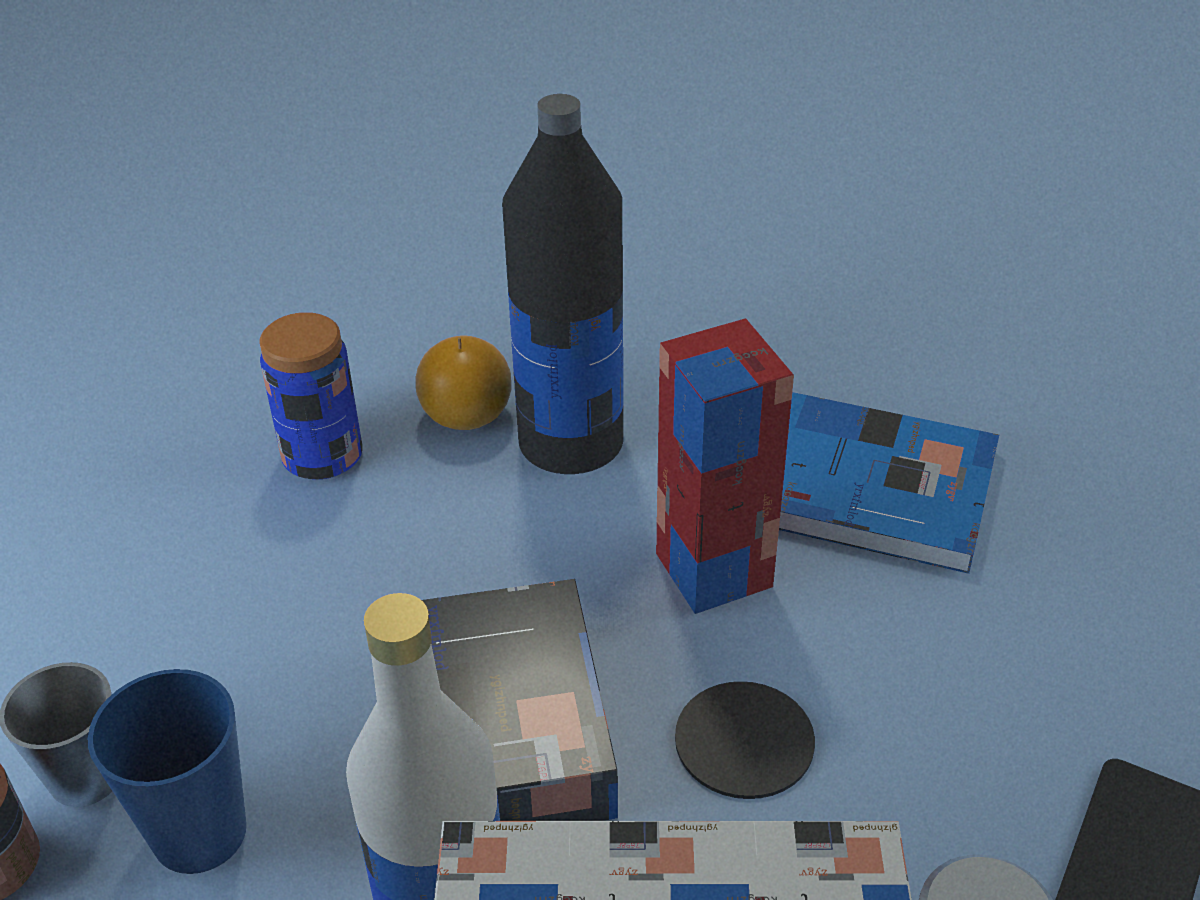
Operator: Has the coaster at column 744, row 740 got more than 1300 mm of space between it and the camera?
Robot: No
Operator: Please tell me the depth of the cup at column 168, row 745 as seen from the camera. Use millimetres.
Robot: About 930 mm
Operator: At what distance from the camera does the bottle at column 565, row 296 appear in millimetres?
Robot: About 1069 mm
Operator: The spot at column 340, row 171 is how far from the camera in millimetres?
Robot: About 1538 mm
